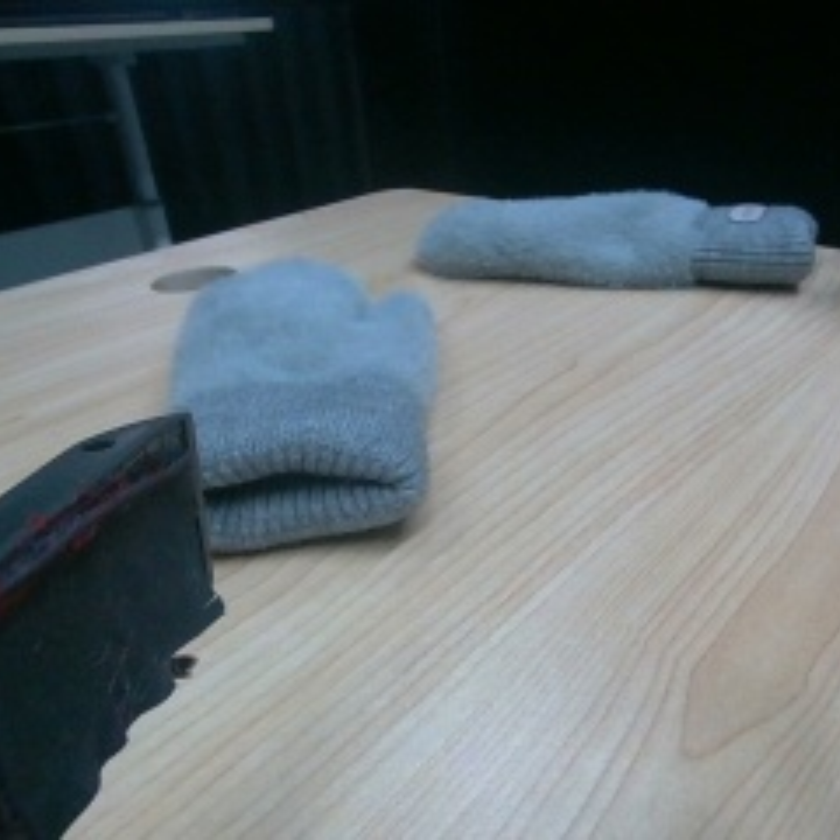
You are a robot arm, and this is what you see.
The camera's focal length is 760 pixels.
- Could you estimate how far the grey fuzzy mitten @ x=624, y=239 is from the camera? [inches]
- I'd estimate 16.1 inches.
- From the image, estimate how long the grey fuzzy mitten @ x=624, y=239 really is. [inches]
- That's around 8.3 inches.
